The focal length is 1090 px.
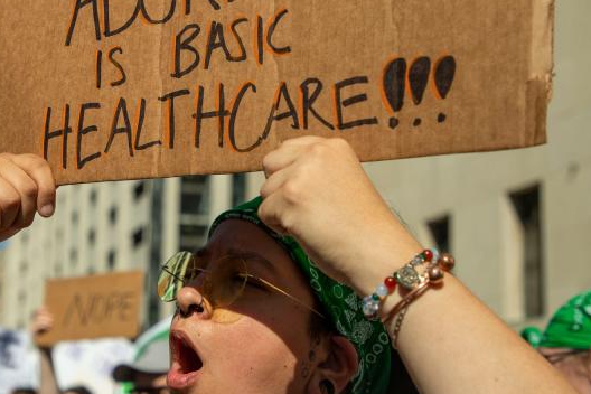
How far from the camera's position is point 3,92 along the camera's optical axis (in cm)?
232

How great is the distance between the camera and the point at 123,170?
214cm

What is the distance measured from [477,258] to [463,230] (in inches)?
23.5

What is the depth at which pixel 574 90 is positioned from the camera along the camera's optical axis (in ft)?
52.0

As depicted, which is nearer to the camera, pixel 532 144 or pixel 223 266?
pixel 532 144

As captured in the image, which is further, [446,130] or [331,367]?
[331,367]

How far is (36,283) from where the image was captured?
2652 inches

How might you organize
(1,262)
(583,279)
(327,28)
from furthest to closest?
(1,262), (583,279), (327,28)

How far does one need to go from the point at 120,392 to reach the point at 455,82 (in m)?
8.87

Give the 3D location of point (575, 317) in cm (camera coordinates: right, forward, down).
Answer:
(87, 344, 38)

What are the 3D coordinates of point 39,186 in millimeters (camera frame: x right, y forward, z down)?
(-495, 2075, -21)

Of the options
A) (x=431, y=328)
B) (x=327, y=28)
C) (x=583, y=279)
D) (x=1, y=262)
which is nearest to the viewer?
(x=431, y=328)

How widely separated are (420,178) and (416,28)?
18565 mm

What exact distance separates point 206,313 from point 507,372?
0.72m

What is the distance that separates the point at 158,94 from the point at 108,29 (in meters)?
0.21

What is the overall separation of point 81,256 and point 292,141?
5578 centimetres

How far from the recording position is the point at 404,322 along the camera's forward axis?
1.56m

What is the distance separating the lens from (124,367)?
6.33 meters

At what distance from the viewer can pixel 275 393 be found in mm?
2037

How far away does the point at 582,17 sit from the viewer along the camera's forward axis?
15728 mm

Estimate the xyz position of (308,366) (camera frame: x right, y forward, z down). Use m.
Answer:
(0.02, 2.09, 0.33)

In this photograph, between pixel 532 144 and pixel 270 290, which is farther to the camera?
pixel 270 290

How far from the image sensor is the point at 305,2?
6.45ft
